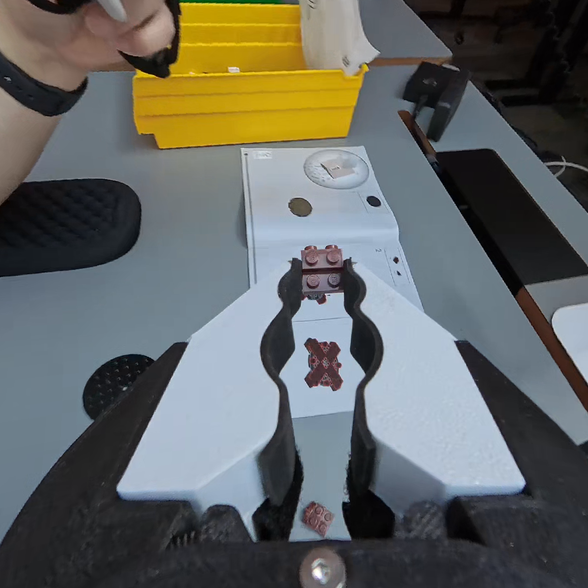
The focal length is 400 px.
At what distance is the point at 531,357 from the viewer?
1.211ft

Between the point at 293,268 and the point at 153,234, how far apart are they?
37.2 centimetres

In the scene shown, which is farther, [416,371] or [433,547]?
[416,371]

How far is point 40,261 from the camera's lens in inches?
16.41

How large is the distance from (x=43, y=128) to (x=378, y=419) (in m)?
0.391

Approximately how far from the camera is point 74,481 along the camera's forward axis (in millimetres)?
68

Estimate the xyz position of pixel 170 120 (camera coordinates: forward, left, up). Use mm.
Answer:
(514, 150, 216)

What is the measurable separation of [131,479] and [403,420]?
1.89 inches

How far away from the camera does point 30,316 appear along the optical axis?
39.5 cm

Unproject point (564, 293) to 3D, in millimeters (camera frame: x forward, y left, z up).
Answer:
(417, -305, 0)

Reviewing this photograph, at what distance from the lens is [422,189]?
1.703 feet

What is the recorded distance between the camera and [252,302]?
0.111m

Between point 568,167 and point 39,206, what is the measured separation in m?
2.171

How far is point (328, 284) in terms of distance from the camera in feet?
0.491

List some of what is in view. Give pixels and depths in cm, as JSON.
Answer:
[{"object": "dark reddish-brown studded Lego brick", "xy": [321, 268], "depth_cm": 14.8}, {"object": "open white instruction booklet", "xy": [319, 204], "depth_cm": 48.2}, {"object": "grey tabletop", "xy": [11, 336], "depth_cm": 38.1}]

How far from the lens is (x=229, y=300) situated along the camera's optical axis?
0.407 m
